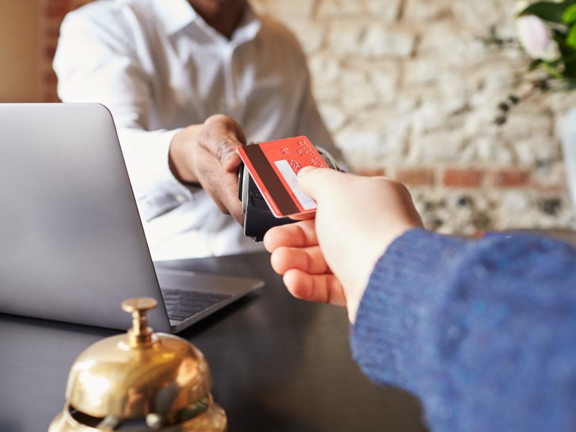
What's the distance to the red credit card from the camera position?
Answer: around 659 millimeters
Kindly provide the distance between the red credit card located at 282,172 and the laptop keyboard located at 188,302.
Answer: around 155 millimeters
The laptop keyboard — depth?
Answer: around 741 millimeters
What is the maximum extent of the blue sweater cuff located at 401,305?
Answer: around 97 millimeters
